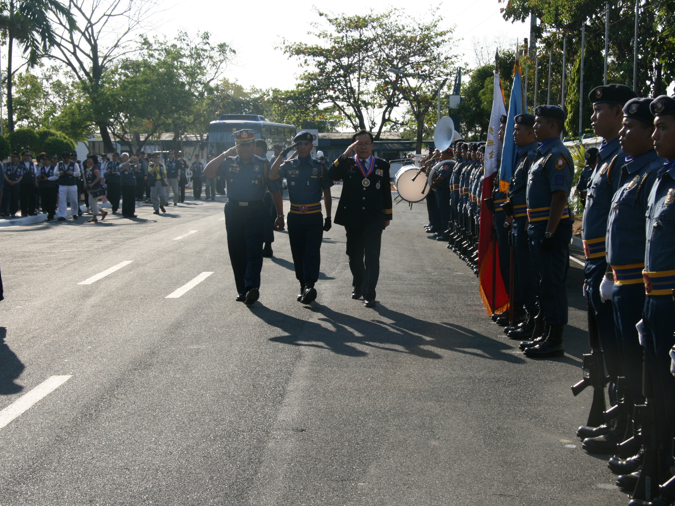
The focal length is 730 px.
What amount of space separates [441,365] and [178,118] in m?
42.6

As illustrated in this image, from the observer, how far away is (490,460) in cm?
406

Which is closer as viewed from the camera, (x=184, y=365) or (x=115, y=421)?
(x=115, y=421)

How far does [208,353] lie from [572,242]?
10.5 m

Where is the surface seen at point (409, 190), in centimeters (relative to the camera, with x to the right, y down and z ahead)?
(163, -143, 1656)

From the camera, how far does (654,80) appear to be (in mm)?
18634

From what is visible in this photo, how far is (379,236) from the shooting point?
29.9ft

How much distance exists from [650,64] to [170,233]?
12900 mm

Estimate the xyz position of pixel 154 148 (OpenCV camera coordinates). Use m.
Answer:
(-17.53, -10.02, 69.83)

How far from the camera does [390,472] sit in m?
3.90

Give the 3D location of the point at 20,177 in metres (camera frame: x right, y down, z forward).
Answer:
(-9.02, -2.15, 20.70)

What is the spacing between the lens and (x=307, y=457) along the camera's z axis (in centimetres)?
410

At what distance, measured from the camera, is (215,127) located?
40.8 meters

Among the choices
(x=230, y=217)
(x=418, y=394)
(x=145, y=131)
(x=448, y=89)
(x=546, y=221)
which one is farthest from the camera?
(x=145, y=131)

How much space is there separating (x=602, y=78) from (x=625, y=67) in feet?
9.58

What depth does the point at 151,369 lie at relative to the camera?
19.2 ft

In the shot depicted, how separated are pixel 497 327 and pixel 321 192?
2.78 meters

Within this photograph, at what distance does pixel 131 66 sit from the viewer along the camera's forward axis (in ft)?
139

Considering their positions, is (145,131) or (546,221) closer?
(546,221)

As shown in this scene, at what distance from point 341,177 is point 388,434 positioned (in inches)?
198

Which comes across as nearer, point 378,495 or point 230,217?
point 378,495

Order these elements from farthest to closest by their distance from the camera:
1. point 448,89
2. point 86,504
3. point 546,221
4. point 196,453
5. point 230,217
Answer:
point 448,89, point 230,217, point 546,221, point 196,453, point 86,504

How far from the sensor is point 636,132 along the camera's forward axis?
4.01 metres
